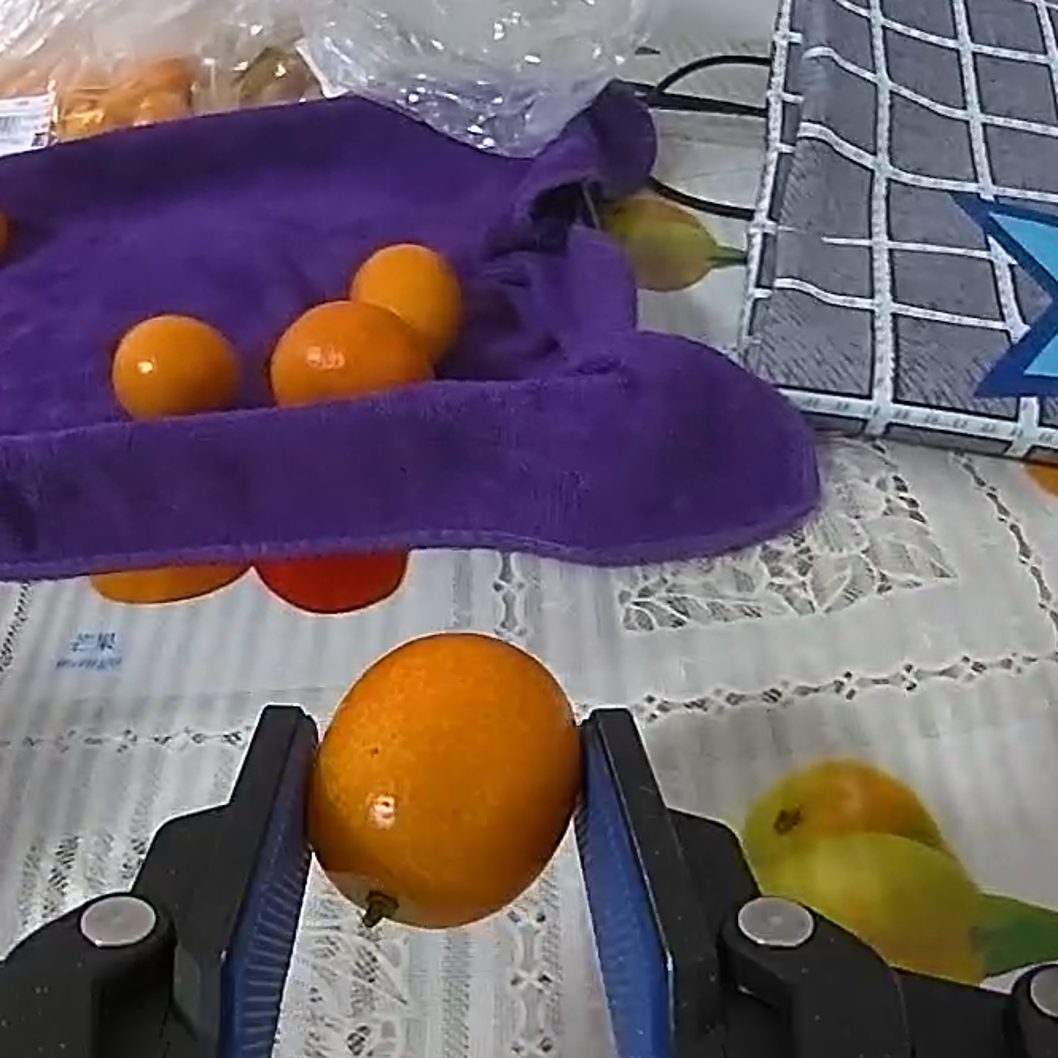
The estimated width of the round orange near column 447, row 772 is 1.2 inches.
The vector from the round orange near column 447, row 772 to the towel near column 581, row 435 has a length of 4.6 inches.
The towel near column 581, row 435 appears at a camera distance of 8.2 inches.
